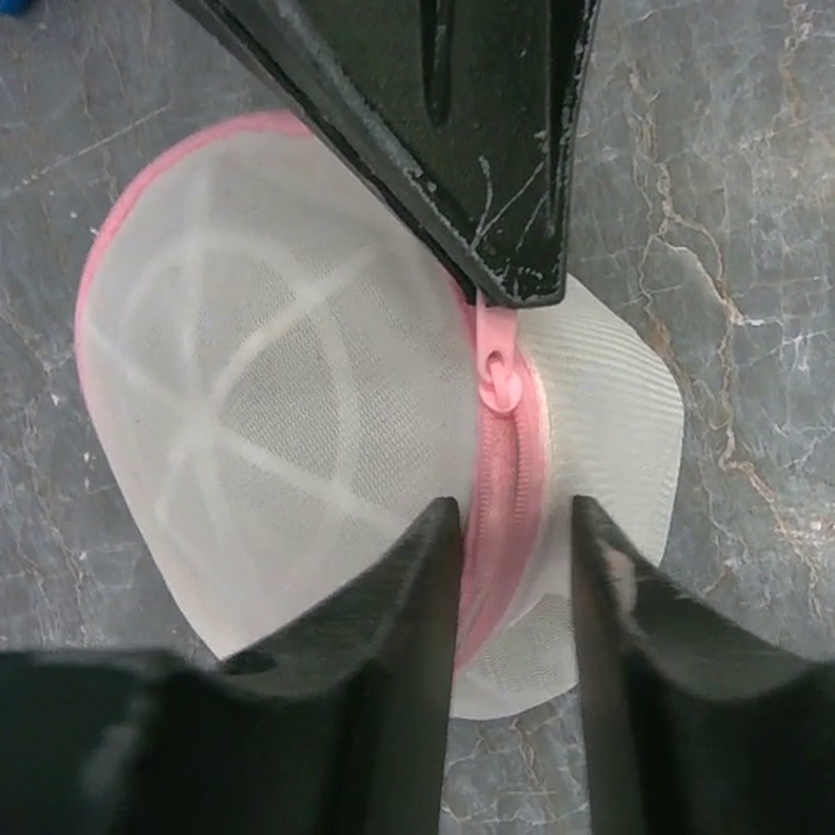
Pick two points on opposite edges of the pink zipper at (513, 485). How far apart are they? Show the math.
Physical size ~ 1.3 cm
Edge pixels: (475, 484), (541, 487)
Size in the image = sqrt((541 - 475)**2 + (487 - 484)**2) = 66 px
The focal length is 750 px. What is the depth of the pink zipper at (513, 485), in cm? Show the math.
Distance from the camera = focal length * physical size / size in the image = 750 * 1.3 / 66 = 14.8 cm
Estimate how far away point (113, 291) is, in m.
0.191
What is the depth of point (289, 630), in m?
0.083
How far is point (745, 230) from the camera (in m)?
0.244
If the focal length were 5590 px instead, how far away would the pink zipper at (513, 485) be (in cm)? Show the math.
Distance from the camera = focal length * physical size / size in the image = 5590 * 1.3 / 66 = 110.1 cm
